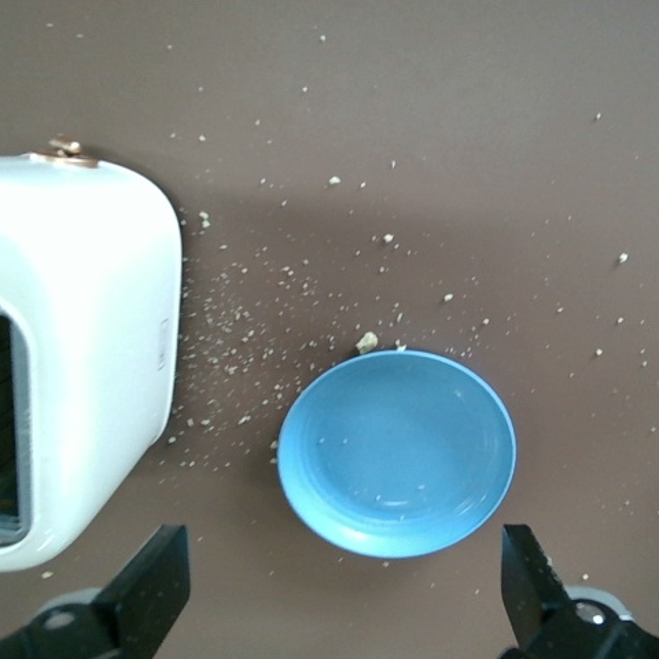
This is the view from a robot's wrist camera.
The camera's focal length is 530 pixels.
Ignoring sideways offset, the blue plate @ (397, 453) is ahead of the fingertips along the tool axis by 290 mm.
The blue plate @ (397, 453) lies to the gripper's right.
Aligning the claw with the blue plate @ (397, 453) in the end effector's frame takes 24 mm right and 65 mm down.
